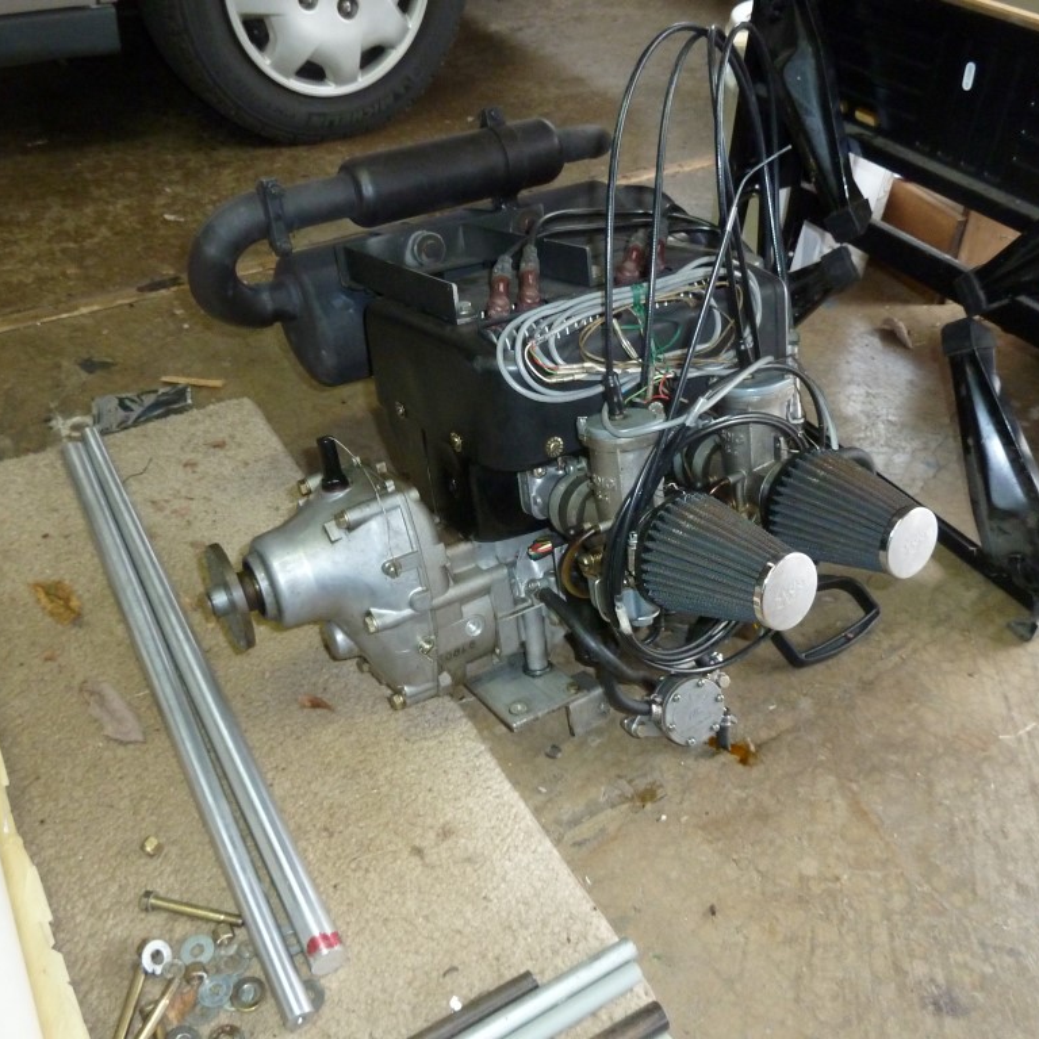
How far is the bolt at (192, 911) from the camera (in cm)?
73.3
